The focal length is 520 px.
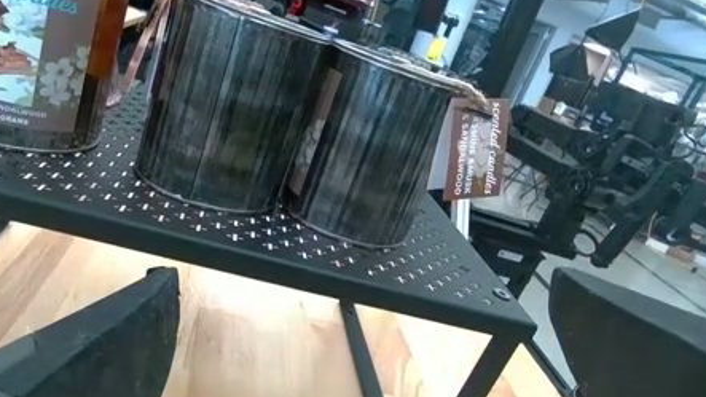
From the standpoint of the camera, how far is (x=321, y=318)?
1.471 ft

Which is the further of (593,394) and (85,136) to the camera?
(85,136)

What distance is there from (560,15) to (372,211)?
4.933 metres

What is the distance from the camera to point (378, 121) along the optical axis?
25.2 centimetres

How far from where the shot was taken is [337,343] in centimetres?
42.2

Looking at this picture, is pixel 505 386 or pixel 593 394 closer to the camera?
pixel 593 394

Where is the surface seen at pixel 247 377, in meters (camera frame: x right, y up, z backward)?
(-0.072, -0.122, -0.345)

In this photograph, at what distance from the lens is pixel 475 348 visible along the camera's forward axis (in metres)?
0.498

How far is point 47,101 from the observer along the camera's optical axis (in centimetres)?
22.1

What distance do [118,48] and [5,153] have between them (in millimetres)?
74

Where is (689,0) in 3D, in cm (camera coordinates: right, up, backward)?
(265.4, 156.4, -422.5)

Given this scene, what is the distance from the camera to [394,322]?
48.4cm

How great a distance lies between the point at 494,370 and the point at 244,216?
15.0 cm

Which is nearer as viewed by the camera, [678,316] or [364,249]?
[678,316]

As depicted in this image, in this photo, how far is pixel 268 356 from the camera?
37.4cm

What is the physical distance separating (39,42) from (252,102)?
92mm

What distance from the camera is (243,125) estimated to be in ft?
0.777

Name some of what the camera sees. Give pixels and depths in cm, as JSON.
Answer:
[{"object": "silvery holders", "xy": [233, 98], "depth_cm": 23.0}]
